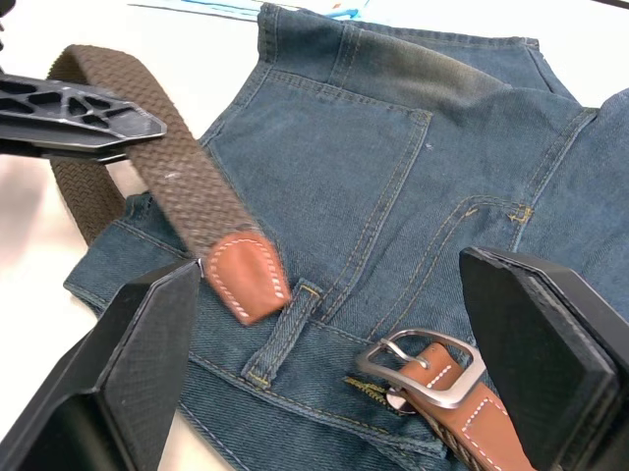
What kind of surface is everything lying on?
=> A white, flat surface
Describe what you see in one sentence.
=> A pair of blue jeans lies on a white surface with a brown belt partly threaded through it, while a black gripper holds part of the belt at the left.
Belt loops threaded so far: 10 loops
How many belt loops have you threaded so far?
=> 10 loops
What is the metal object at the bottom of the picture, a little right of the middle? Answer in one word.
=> Buckle
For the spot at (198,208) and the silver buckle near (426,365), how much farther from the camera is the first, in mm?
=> 33 mm.
